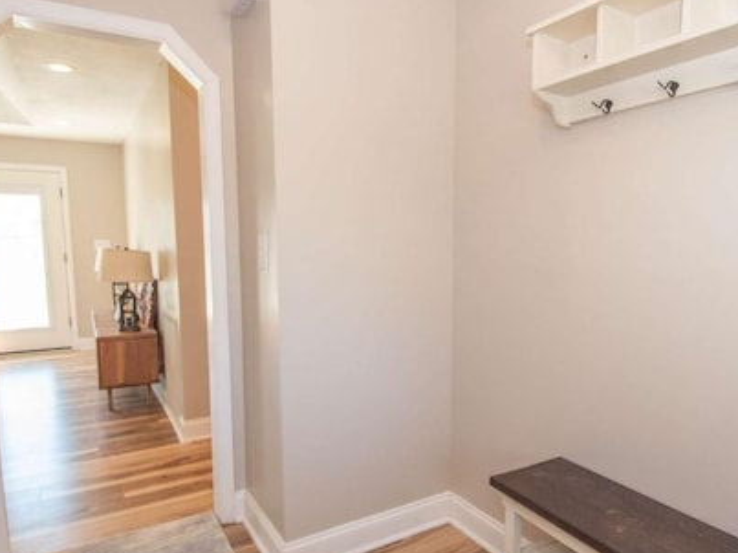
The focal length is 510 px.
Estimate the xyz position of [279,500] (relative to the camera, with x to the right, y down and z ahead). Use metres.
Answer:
(-0.35, 0.91, 2.11)

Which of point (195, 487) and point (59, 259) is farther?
point (59, 259)

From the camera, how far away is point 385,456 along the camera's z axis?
2.25m

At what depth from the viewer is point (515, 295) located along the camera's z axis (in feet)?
6.52

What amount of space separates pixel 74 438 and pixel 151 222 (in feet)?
6.35

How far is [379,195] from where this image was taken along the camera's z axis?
84.6 inches

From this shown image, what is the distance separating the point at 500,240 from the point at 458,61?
850 millimetres

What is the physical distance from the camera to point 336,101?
6.67 ft

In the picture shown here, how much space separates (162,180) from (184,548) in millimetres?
2688

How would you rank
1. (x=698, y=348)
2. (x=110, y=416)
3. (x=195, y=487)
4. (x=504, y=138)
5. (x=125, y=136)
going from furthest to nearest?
(x=125, y=136) → (x=110, y=416) → (x=195, y=487) → (x=504, y=138) → (x=698, y=348)

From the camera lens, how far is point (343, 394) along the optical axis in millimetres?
2124

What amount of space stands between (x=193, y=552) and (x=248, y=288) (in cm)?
117

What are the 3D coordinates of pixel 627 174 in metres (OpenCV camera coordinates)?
(0.82, -0.32, 1.54)

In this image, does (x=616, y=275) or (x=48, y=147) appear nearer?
(x=616, y=275)

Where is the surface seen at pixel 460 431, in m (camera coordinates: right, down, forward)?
(0.44, 0.73, 2.36)

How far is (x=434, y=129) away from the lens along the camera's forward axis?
2253 millimetres

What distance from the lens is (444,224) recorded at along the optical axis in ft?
7.58

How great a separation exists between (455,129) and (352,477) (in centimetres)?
160

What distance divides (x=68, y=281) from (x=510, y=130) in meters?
6.55

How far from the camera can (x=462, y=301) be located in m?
2.30

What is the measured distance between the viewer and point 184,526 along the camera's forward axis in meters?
2.51

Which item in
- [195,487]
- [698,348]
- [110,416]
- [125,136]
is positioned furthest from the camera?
[125,136]

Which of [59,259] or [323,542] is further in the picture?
[59,259]
